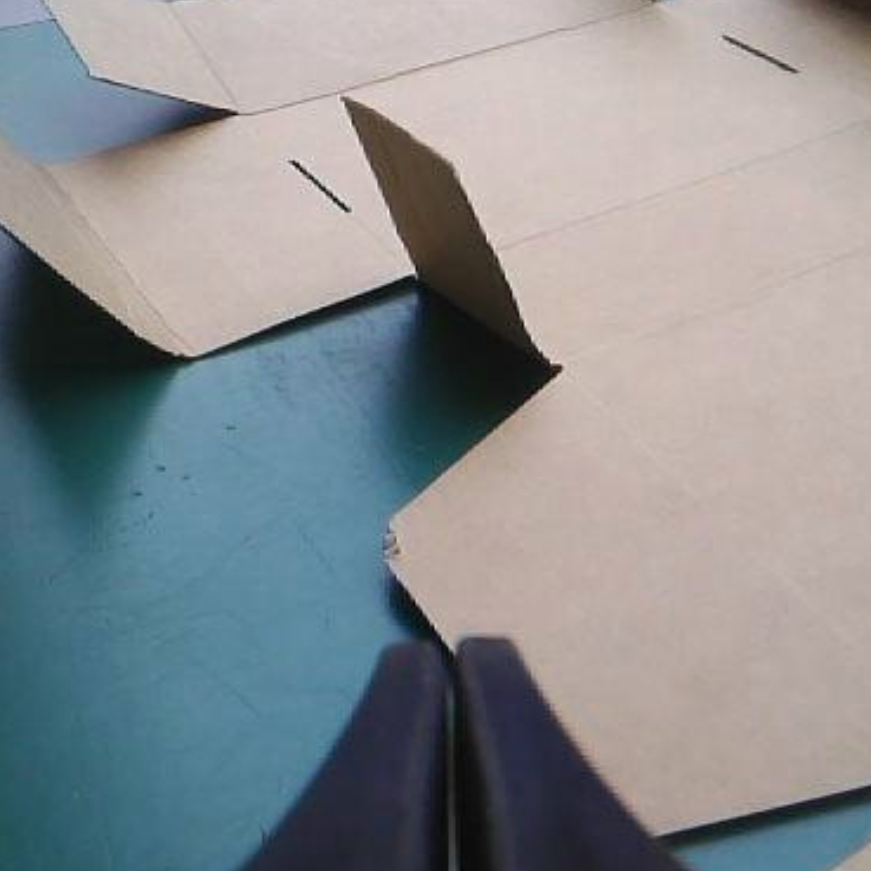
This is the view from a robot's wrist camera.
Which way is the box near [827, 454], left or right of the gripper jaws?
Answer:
Right, judging by the image.
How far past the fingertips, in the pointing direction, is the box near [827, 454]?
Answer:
The box near [827, 454]: 268 mm.
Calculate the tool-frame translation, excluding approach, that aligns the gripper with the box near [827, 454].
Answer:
Move the gripper 134 mm to the right and 81 mm down.
